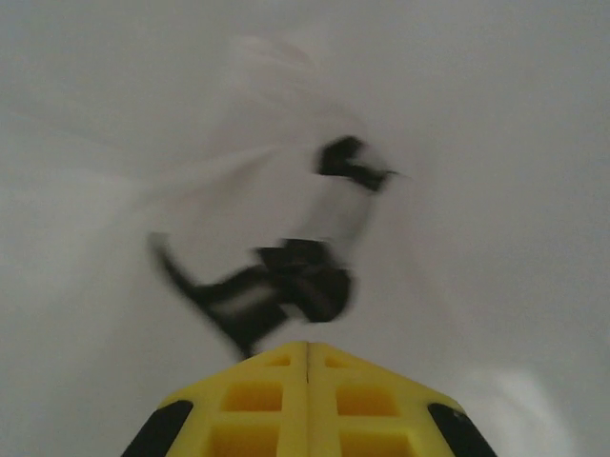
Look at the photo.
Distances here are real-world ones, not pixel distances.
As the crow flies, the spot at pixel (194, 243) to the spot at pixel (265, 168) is 3.3 inches.
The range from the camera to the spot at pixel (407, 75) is 17.9 inches.
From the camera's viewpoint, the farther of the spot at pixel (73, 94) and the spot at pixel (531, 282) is the spot at pixel (531, 282).
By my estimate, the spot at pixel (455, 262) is 11.6 inches from the camera.
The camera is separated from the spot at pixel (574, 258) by 15.0 inches.
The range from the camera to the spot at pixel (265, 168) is 10.3 inches.
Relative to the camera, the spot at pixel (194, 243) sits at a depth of 8.0 inches.
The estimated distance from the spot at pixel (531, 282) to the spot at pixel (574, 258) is 4.0 inches.
